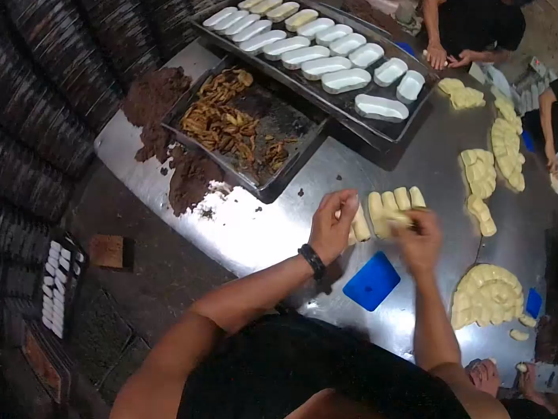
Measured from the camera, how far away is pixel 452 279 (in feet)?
1.672

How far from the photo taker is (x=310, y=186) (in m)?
0.582

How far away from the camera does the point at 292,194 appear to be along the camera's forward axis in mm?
574

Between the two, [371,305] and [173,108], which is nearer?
[371,305]

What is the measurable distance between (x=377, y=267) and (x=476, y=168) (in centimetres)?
46.2

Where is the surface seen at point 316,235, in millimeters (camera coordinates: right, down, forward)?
(57, 40, 372)

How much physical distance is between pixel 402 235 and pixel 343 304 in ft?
0.757

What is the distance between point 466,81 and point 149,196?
1152mm

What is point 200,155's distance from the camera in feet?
1.881

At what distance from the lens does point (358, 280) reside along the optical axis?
51.4cm

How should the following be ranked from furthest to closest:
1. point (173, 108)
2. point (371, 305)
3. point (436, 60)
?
1. point (436, 60)
2. point (173, 108)
3. point (371, 305)

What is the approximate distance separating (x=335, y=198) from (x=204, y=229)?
32.0cm

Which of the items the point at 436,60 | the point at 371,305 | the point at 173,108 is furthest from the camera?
the point at 436,60

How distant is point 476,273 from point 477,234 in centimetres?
12.5

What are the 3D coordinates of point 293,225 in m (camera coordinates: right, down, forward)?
(0.032, 0.036, 0.550)

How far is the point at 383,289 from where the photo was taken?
19.67 inches

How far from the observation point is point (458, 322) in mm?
458

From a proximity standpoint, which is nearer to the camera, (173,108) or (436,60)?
(173,108)

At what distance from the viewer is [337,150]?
60.7cm

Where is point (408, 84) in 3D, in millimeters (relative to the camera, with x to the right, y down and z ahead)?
(365, -369, 572)

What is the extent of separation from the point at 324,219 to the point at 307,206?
190 mm

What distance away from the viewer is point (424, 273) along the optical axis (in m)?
0.333
